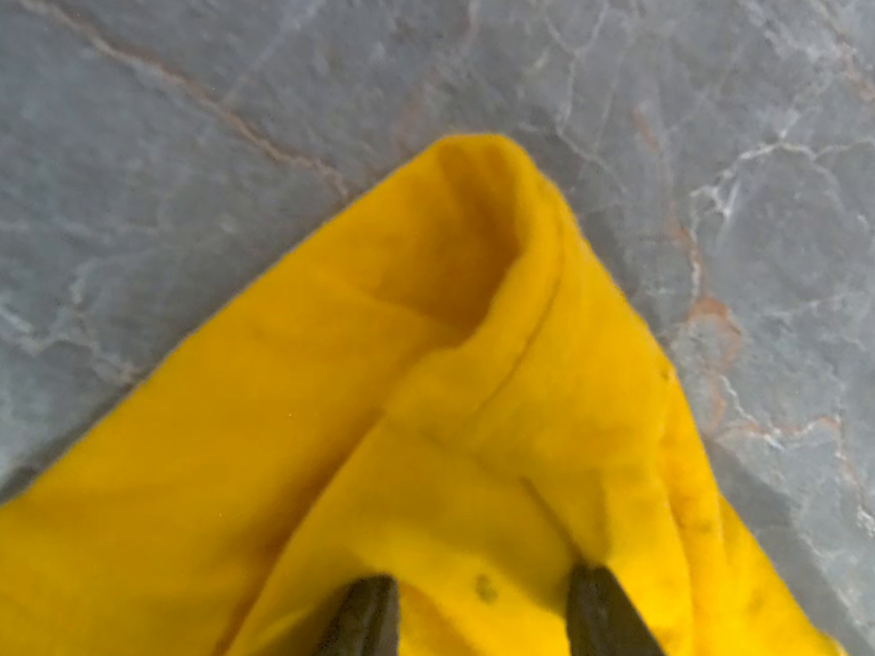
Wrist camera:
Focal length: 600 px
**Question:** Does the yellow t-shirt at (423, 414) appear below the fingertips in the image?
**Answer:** No.

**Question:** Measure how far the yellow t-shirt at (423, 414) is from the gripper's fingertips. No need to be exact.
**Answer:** 0.03 m.

